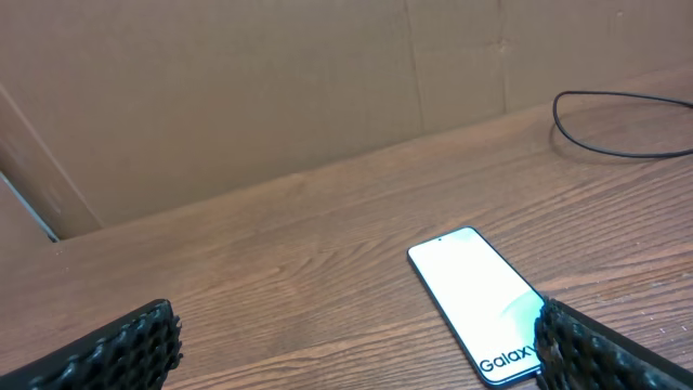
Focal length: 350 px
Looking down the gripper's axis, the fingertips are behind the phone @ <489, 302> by 145 mm.
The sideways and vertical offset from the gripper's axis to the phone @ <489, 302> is 115 mm right and 130 mm down.
